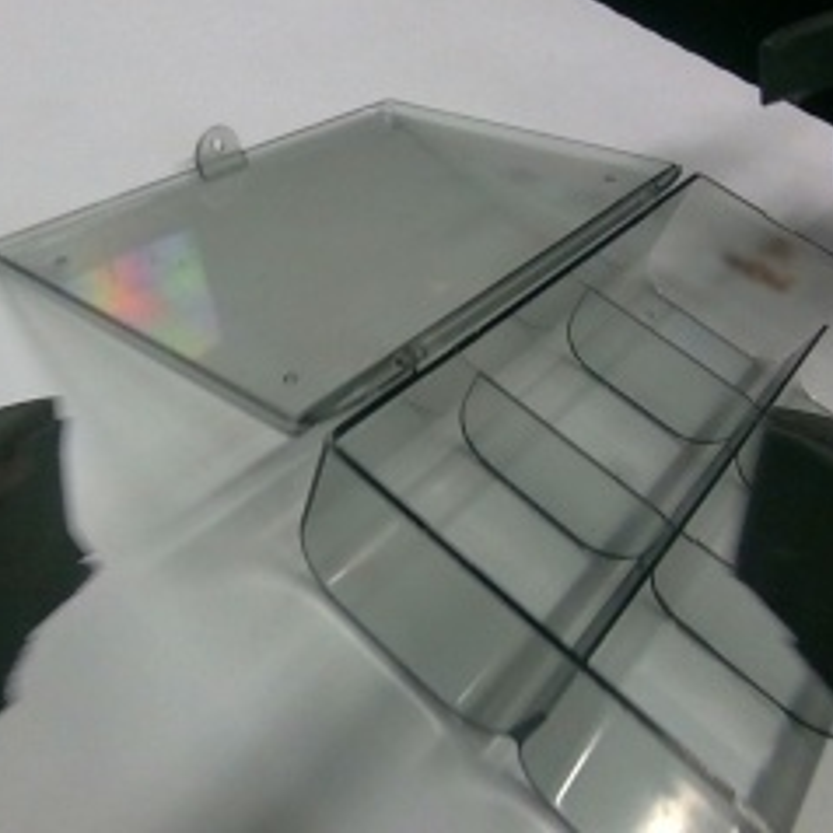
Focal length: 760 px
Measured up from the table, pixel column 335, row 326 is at 0.000 metres.
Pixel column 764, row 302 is 0.019 metres above the table.
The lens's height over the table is 0.153 metres.
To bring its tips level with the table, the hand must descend 0.066 metres.
